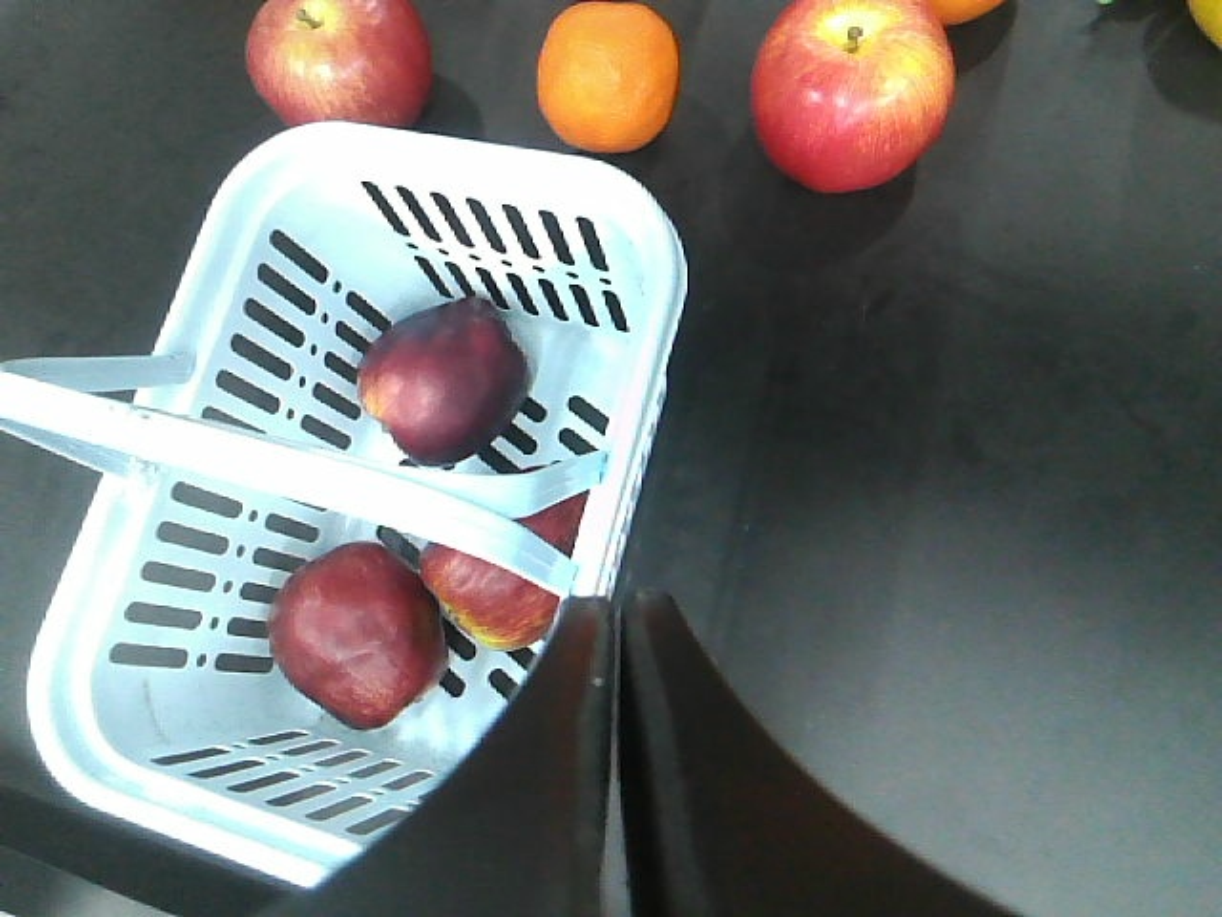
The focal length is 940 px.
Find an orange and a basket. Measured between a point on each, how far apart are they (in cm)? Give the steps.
Orange: at (608, 56), depth: about 48.4 cm
Basket: at (243, 463), depth: about 24.8 cm
Gap in the image plane: about 21.9 cm
Depth gap = 48.4 - 24.8 = 23.6 cm
Straight-line distance = sqrt(gap in the image plane^2 + depth gap^2) = sqrt(21.9^2 + 23.6^2) = 32.2 cm
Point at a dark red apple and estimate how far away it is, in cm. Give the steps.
Position in the image: (354, 621)
Opposite edges: (302, 567), (412, 699)
Span in pixels = sqrt((412 - 302)^2 + (699 - 567)^2) = 172 px
Real span: about 8.0 cm
Depth = focal length * real span / span in pixels = 940 * 8.0 / 172 = 43.7 cm
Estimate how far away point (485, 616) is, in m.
0.42
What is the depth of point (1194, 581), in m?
0.42
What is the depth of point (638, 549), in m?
0.47
